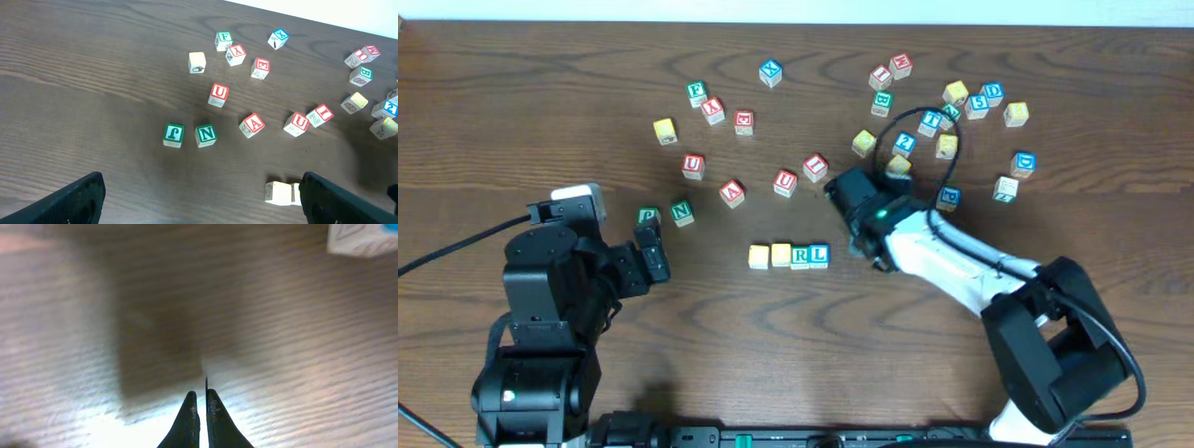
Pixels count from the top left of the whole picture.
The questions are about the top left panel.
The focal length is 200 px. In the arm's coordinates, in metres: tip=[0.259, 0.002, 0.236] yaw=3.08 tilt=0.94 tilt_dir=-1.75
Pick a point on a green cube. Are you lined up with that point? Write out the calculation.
Green cube: pixel (173, 134)
Spot straight below the gripper: (175, 205)
Gap right in the picture ≈ -0.011 m
Gap up in the picture ≈ 0.104 m
Picture right, in the arm's axes = (cos(yaw), sin(yaw)) = (cos(3.08), sin(3.08)) = (-0.998, 0.062)
Picture up, in the arm's axes = (-sin(yaw), cos(yaw)) = (-0.062, -0.998)
Move = gap right × picture right + gap up × picture up = -0.011 × (-0.998, 0.062) + 0.104 × (-0.062, -0.998) = (0.005, -0.104) m
Target = tip + move = (0.259, 0.002) + (0.005, -0.104) = (0.264, -0.102) m
Length of the move = √(0.005² + (-0.104)²) = 0.104 m
Lined up (within 0.02 m)? 0.104 ≥ 0.02, so no
